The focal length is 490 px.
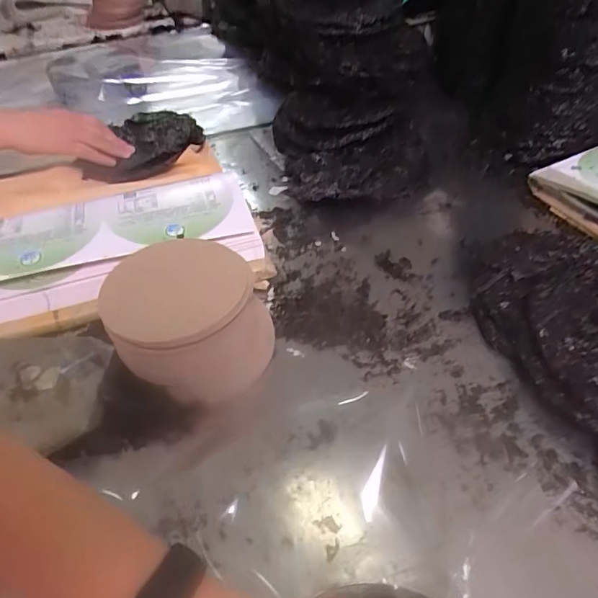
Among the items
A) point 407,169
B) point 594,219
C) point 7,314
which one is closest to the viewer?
point 7,314

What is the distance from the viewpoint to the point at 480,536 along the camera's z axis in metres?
0.383

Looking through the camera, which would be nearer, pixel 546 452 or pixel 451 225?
pixel 546 452

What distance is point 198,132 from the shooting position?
2.646ft

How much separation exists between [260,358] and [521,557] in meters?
0.271

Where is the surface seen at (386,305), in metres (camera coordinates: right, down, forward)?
(0.101, 0.008, 0.564)

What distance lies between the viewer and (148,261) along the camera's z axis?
0.499 meters

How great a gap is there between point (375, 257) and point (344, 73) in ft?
0.941

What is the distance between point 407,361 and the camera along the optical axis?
50.8 centimetres

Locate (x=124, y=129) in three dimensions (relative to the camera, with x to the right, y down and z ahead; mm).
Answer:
(-290, -281, 814)

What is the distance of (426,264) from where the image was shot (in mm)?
607

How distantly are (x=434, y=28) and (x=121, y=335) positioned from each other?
2.944 ft

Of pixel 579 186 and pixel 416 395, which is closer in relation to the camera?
pixel 416 395

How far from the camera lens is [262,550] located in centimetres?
38.8

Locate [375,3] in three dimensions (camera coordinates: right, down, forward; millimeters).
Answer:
(117, -455, 756)

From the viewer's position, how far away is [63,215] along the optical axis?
598 millimetres

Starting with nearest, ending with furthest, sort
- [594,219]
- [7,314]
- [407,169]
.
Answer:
[7,314] < [594,219] < [407,169]

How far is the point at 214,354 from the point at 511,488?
28.0 centimetres

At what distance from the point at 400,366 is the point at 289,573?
22.1cm

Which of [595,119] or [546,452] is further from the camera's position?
[595,119]

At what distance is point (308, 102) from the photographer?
2.599 ft

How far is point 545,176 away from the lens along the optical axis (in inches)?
25.75

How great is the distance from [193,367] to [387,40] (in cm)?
57.8
